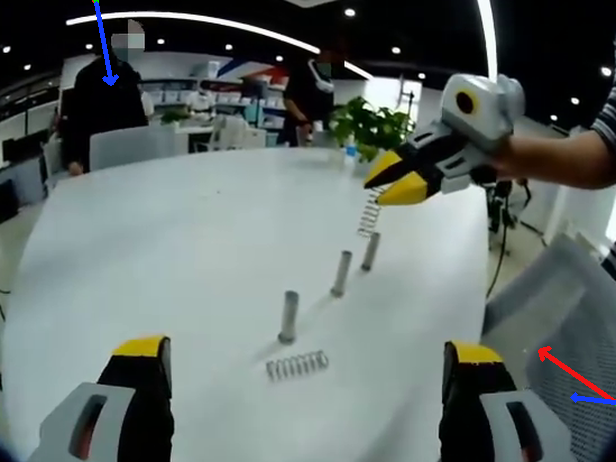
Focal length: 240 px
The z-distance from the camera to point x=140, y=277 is 247 millimeters.
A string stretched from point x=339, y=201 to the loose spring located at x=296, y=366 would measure 476 millimeters.
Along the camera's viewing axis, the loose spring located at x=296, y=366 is 185 millimeters out.
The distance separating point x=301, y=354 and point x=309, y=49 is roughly 5789 millimeters.
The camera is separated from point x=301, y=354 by 196 millimeters.
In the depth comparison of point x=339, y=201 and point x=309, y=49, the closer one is point x=339, y=201.
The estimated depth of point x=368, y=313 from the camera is 256 millimeters.
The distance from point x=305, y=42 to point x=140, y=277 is 5511 millimeters.
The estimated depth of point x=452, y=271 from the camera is 355 millimeters.
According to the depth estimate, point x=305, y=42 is 3919 millimeters from the camera.
